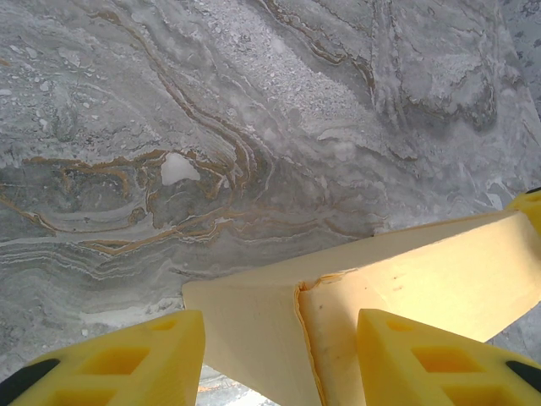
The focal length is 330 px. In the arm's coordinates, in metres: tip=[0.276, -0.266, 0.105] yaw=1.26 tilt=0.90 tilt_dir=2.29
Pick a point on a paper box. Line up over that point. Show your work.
Paper box: pixel (462, 277)
Going straight down, the gripper lands at: (279, 328)
Offset right in the image ≈ 0.078 m
Offset up in the image ≈ 0.017 m
Image right, in the arm's axes = (cos(yaw), sin(yaw)) = (cos(1.26), sin(1.26)) = (0.306, 0.952)
Image up, in the arm's axes = (-sin(yaw), cos(yaw)) = (-0.952, 0.306)
Move = offset right × image right + offset up × image up = 0.078 × (0.306, 0.952) + 0.017 × (-0.952, 0.306) = (0.008, 0.079) m
Goal = tip + move = (0.276, -0.266) + (0.008, 0.079) = (0.284, -0.187) m
Distance to move = √(0.008² + 0.079²) = 0.079 m
Already lined up (within 0.02 m)? 0.079 ≥ 0.02, so no
